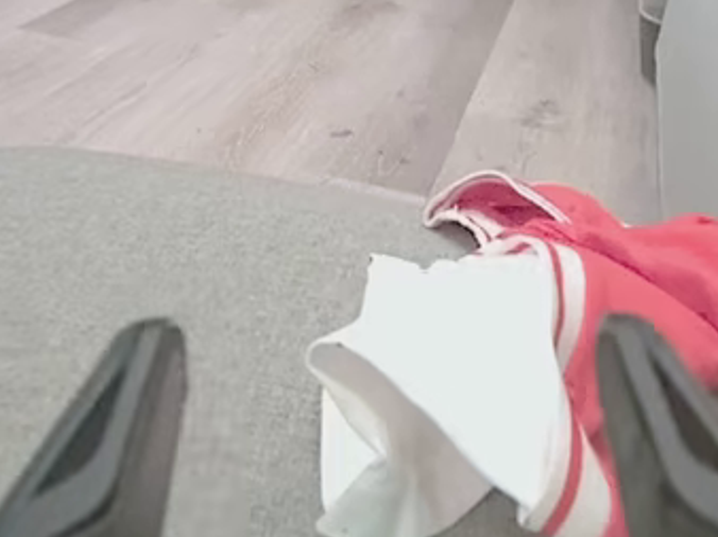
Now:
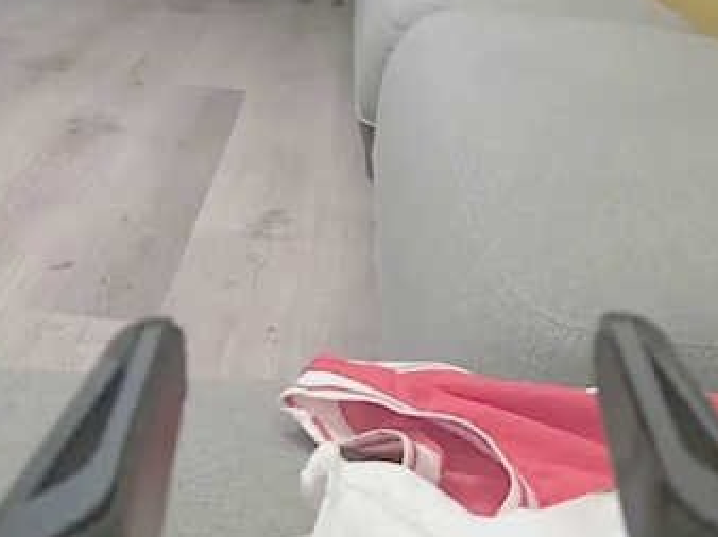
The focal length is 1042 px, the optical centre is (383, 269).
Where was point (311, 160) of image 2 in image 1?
[585, 54]
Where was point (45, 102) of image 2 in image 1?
out of view
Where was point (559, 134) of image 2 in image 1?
out of view
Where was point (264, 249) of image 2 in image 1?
[536, 137]
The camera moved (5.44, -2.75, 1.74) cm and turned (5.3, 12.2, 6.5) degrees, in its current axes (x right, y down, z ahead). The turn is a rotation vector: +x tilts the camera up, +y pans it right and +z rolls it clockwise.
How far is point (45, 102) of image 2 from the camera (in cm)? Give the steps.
In image 1: out of view, so can't triangulate
Depth ≈ 206.6 cm
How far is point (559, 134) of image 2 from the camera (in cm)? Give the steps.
In image 1: out of view, so can't triangulate
Depth ≈ 88.4 cm
